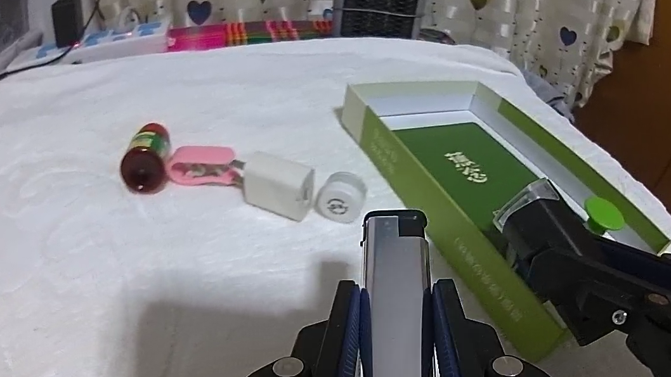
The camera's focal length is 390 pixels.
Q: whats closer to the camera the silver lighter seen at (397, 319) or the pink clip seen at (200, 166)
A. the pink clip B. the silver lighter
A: B
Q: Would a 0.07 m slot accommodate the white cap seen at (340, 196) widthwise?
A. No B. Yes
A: B
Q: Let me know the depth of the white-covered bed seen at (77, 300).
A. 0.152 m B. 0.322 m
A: A
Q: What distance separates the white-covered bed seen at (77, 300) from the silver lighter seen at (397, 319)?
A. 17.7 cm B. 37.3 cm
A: A
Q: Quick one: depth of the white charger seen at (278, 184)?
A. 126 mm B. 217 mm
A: B
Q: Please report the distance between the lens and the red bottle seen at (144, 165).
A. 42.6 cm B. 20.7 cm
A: B
